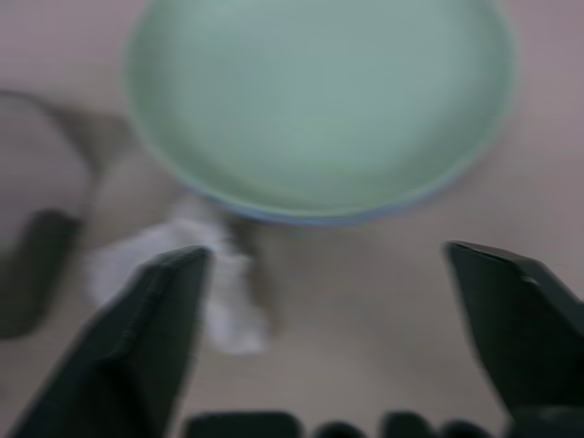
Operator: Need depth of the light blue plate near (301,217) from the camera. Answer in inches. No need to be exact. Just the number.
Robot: 6
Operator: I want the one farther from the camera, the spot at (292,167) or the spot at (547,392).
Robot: spot at (292,167)
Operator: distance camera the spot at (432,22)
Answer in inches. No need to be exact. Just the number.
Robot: 8
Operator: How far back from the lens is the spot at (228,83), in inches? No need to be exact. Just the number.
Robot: 8
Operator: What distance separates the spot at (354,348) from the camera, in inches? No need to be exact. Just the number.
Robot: 6
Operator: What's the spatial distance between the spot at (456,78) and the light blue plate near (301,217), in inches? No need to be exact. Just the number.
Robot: 5
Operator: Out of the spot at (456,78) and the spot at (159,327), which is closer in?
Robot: spot at (159,327)
